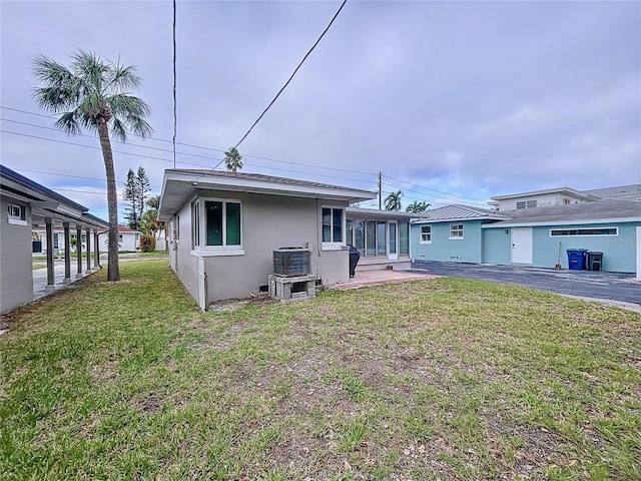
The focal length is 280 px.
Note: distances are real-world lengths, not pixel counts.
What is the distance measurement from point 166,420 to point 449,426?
2.32 meters

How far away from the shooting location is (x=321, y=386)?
9.56 feet

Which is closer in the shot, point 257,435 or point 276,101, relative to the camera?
point 257,435

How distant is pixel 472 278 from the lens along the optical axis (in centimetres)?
1089

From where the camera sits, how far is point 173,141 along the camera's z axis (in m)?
11.0

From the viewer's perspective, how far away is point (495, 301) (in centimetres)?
660

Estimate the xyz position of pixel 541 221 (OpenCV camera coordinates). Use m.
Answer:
(11.53, -0.97, 14.77)

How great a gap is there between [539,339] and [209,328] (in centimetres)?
517

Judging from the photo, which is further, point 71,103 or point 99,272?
point 99,272

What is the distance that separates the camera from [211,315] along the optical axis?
18.5 ft

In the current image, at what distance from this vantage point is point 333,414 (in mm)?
2449

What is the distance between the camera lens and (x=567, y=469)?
1.86 m

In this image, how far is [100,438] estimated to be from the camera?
7.09 feet

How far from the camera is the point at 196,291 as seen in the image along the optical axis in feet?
23.3

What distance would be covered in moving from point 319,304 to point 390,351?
2.78 m

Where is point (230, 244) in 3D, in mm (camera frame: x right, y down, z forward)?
(-2229, 87, 7035)

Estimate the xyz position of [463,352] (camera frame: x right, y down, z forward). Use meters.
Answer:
(1.87, 1.47, 3.71)

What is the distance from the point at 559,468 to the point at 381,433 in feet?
3.80

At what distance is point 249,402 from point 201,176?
16.1 ft

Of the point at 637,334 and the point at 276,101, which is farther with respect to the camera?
the point at 276,101

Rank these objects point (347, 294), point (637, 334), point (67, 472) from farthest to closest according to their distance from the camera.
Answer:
point (347, 294), point (637, 334), point (67, 472)

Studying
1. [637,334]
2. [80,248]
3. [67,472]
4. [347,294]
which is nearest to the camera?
[67,472]

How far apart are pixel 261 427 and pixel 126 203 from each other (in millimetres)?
54201
